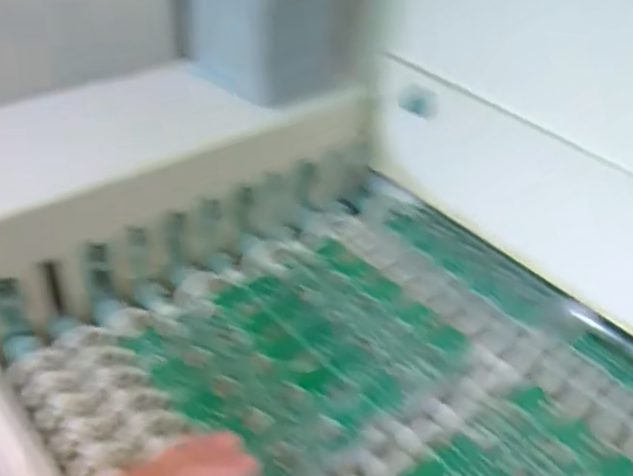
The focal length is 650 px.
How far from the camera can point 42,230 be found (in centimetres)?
45.6

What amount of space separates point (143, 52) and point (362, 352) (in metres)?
0.643

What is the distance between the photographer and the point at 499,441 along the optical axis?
437 millimetres

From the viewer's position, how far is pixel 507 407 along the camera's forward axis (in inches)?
18.16

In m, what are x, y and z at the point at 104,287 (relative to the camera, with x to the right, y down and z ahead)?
(-0.172, 0.040, 0.524)

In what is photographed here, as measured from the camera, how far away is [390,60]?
603 millimetres

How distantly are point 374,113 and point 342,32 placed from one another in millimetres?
93

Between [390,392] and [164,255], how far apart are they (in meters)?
0.224

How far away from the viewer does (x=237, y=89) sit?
600 millimetres

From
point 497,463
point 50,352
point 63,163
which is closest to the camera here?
point 497,463

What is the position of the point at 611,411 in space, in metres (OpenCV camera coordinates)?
(0.213, 0.125, 0.476)

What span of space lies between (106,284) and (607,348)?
40.0cm

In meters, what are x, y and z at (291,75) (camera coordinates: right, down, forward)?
(-0.023, -0.147, 0.591)

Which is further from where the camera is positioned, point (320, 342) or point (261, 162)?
point (261, 162)

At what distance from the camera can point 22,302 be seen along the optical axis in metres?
0.480

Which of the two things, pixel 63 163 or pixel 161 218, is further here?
pixel 63 163

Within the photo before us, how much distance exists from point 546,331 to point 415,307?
0.104m

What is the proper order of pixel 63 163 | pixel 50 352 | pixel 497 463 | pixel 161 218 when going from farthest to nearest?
pixel 63 163 > pixel 161 218 > pixel 50 352 > pixel 497 463

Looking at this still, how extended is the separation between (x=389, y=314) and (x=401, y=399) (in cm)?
8.1

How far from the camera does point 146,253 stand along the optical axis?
1.762 ft

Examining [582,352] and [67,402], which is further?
[582,352]

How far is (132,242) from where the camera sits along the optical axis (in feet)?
1.713

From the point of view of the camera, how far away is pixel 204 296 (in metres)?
0.522
